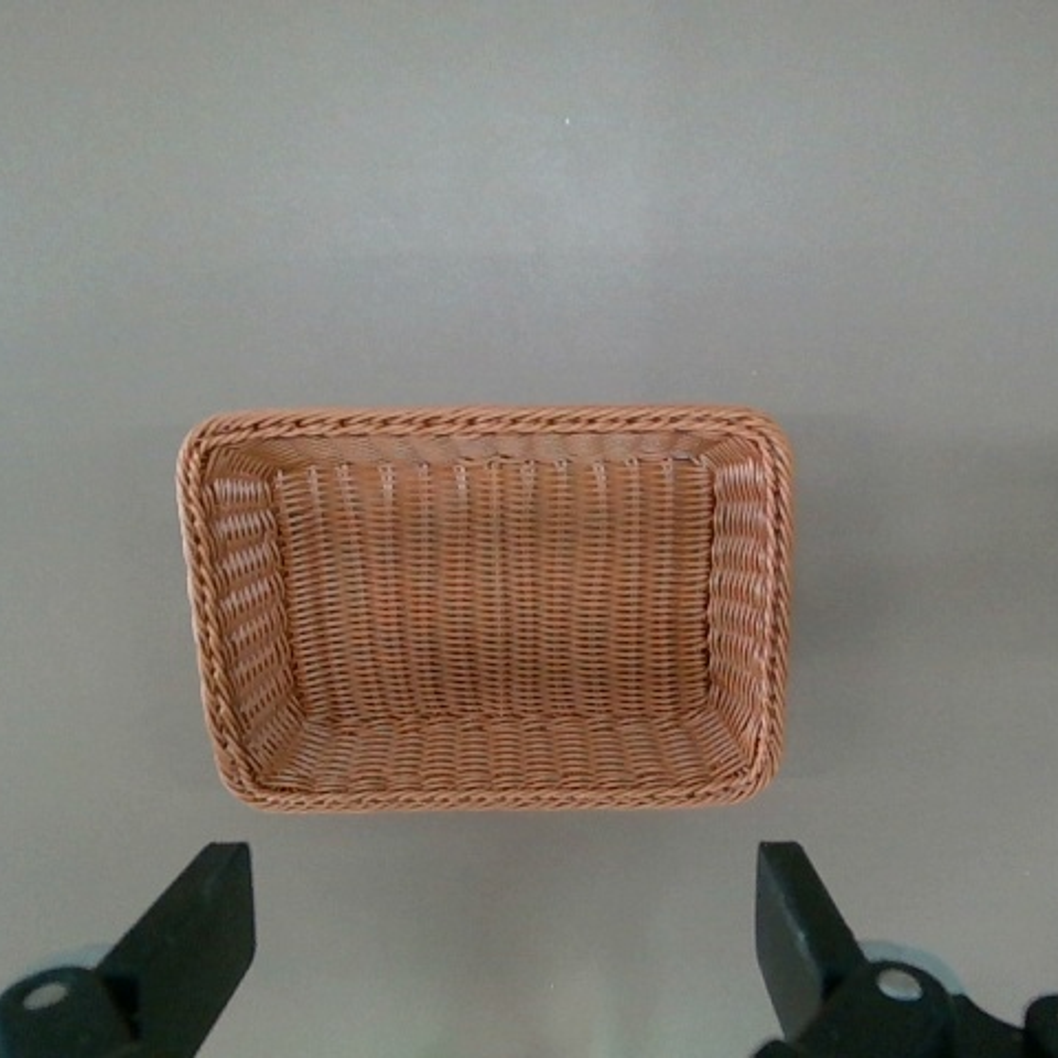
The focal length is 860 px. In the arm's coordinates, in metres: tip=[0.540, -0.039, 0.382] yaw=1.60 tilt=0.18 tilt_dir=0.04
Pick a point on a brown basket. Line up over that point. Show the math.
Brown basket: pixel (488, 607)
Going straight down, the gripper lands at: (541, 479)
Offset right in the image ~ -0.036 m
Offset up in the image ~ -0.082 m
Image right, in the arm's axes = (cos(yaw), sin(yaw)) = (cos(1.60), sin(1.60)) = (-0.029, 1.000)
Image up, in the arm's axes = (-sin(yaw), cos(yaw)) = (-1.000, -0.029)
Move = offset right * image right + offset up * image up = -0.036 * (-0.029, 1.000) + (-0.082) * (-1.000, -0.029) = (0.083, -0.034) m
Target = tip + move = (0.540, -0.039) + (0.083, -0.034) = (0.623, -0.073) m
Length of the move = sqrt(0.083**2 + (-0.034)**2) = 0.090 m
Lined up to begin with (within 0.02 m)? 0.090 >= 0.02, so no
